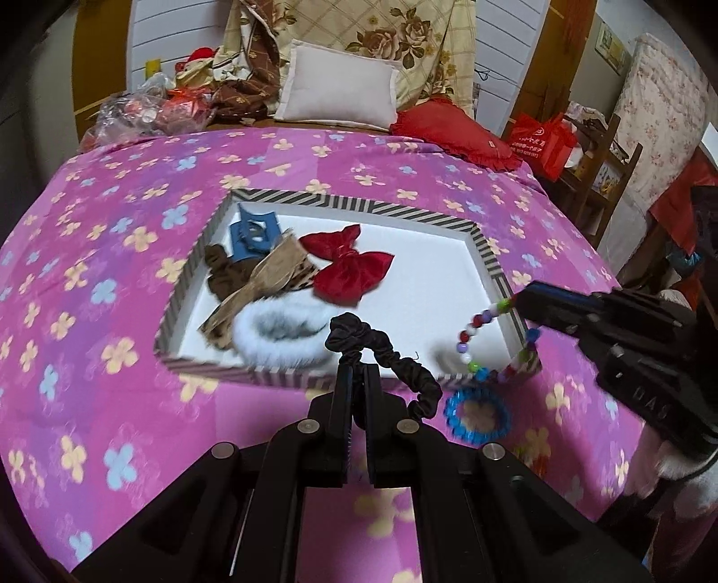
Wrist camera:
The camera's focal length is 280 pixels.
Query: Estimate the distance from the camera to the tan bow near [265, 287].
Result: 21.6 cm
Query: Which is the more faraway one, the red bow near [348, 267] or the white pillow near [337, 88]?
Result: the white pillow
Query: distance camera the striped tray near [287, 379]
Result: 18.0 cm
